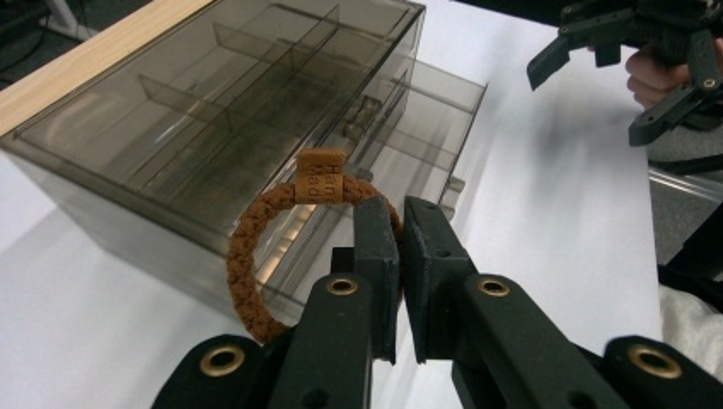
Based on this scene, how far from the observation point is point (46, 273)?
0.237 metres

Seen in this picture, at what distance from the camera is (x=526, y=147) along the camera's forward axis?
343 mm

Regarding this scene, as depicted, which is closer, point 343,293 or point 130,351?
point 343,293

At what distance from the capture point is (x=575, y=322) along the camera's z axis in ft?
0.823

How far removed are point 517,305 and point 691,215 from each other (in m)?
1.478

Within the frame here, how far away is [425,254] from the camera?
79 millimetres

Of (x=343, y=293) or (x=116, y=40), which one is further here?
(x=116, y=40)

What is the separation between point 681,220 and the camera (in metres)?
1.138

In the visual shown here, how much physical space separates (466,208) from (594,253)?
0.102 metres

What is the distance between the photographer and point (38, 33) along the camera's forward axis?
1497 millimetres

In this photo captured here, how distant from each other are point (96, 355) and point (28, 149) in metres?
0.121

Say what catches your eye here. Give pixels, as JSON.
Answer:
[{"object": "brown braided bracelet", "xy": [248, 256]}]

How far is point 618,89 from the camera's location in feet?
1.329

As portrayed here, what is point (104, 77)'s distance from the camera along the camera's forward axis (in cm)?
20.5

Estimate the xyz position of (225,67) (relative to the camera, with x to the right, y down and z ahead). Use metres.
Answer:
(-0.094, -0.095, 0.255)

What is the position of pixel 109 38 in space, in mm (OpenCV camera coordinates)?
(-277, -183, 403)

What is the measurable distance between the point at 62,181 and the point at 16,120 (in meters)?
0.229

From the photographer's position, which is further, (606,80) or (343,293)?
(606,80)
